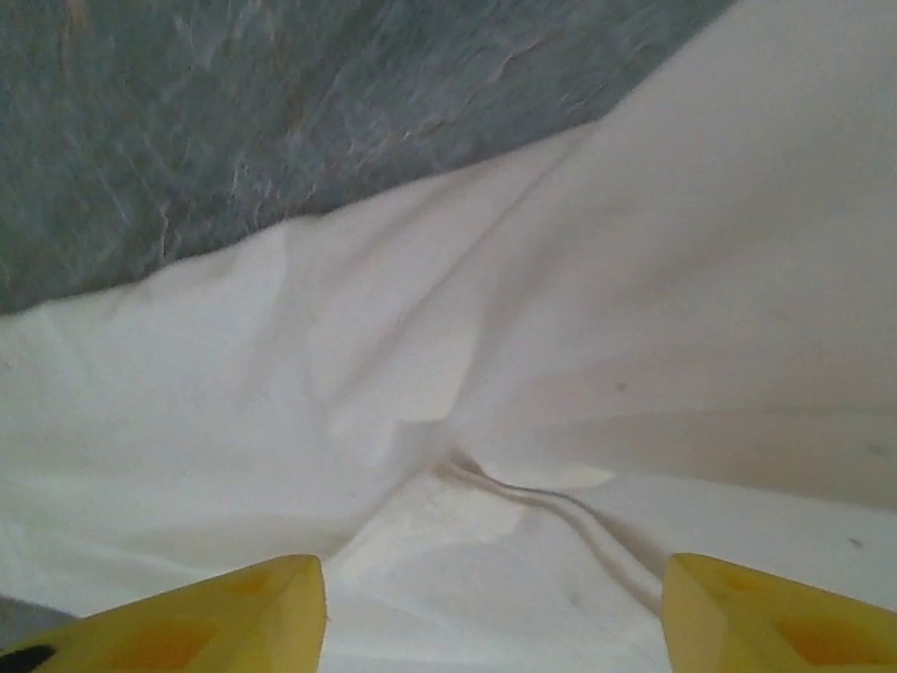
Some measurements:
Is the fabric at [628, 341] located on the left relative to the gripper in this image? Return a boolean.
False
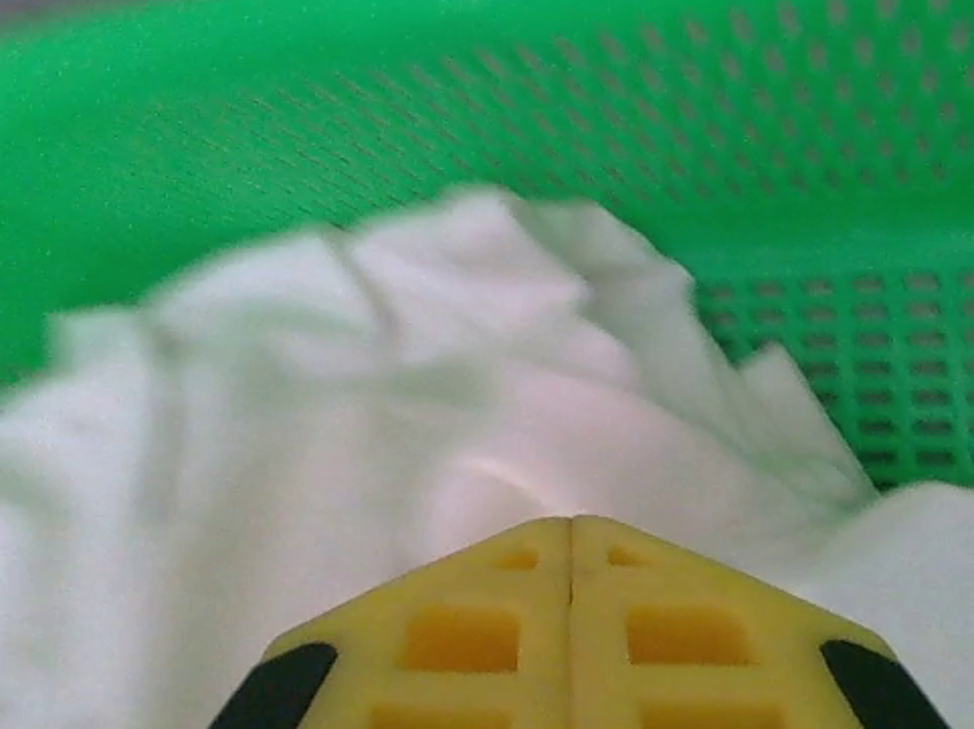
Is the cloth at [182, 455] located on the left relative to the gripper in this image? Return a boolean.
True
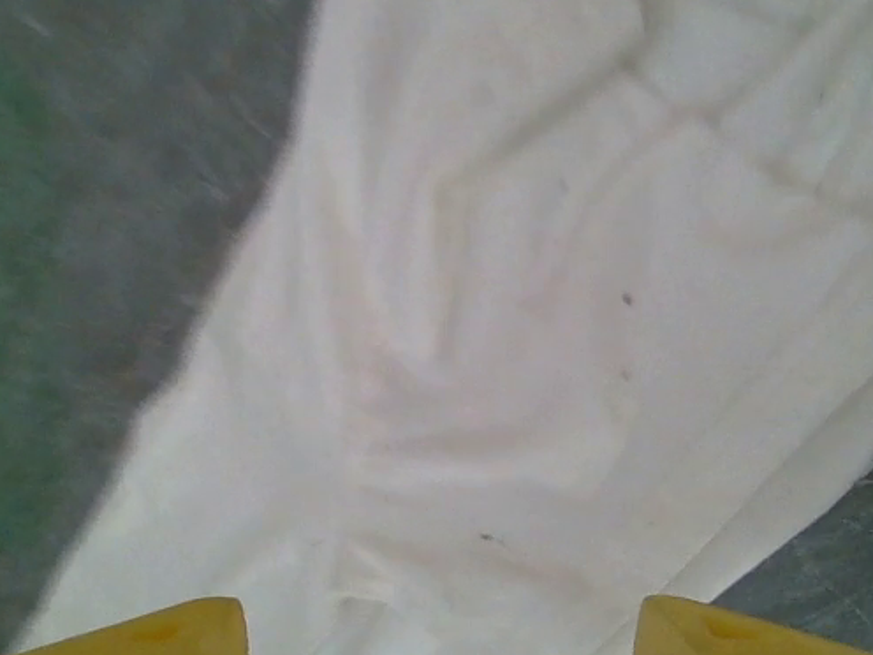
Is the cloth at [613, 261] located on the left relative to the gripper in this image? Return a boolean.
False
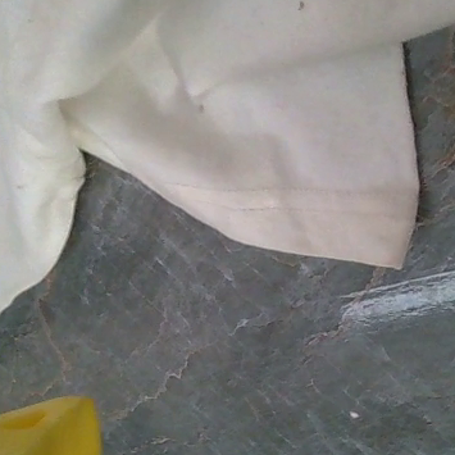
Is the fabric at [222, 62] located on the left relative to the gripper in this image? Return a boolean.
True
